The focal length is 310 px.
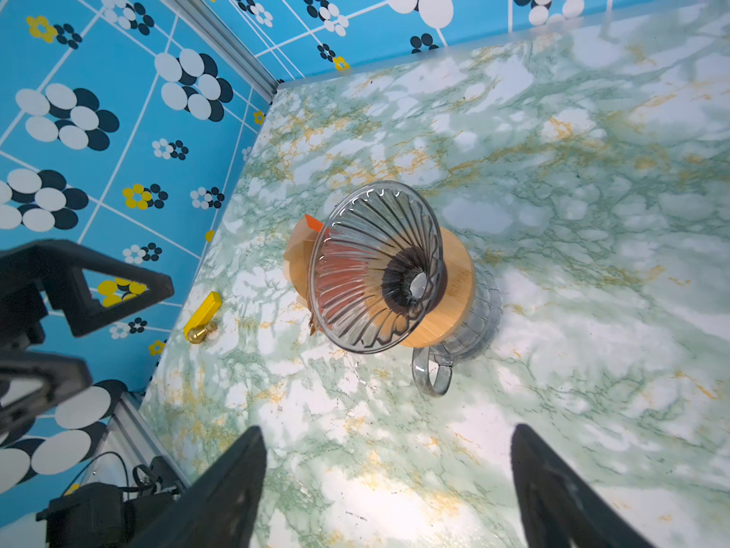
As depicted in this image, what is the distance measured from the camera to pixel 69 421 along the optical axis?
0.641 m

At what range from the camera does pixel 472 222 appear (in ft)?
1.163

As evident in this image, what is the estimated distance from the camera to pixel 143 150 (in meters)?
0.634

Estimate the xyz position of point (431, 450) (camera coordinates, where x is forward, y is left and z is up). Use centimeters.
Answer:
(31.0, -6.9, -16.7)

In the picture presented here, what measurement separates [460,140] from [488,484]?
368 mm

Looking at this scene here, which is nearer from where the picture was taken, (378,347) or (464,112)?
(378,347)

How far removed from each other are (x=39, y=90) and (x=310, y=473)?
0.686 metres

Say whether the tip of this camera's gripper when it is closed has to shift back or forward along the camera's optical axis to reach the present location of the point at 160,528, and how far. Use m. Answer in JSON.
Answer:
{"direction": "back", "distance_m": 0.033}

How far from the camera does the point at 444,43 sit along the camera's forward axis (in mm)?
490

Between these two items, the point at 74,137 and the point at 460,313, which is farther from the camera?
the point at 74,137

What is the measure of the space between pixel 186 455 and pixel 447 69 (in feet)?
2.300

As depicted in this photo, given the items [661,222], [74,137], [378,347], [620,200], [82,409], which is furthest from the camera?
[82,409]

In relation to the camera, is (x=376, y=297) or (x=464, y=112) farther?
(x=464, y=112)

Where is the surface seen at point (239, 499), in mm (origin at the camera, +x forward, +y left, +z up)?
(85, 33, -56)

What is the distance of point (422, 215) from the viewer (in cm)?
19.6

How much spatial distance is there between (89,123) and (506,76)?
2.278ft

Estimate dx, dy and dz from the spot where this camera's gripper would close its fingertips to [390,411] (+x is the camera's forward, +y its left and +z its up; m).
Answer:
(0.251, -0.024, -0.096)

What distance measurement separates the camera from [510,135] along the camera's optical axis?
14.15 inches

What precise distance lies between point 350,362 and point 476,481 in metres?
0.181

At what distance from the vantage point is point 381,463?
0.335 metres

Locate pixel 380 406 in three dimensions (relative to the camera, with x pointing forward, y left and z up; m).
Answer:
(0.355, -0.020, -0.142)

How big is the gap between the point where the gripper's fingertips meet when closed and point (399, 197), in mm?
149

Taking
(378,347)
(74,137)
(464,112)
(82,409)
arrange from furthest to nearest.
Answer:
(82,409) → (74,137) → (464,112) → (378,347)

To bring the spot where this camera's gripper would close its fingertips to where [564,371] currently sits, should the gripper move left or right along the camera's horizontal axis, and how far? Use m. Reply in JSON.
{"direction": "right", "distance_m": 0.173}

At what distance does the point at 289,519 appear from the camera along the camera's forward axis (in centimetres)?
38.1

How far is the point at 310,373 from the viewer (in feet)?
1.397

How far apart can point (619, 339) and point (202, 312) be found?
0.618 meters
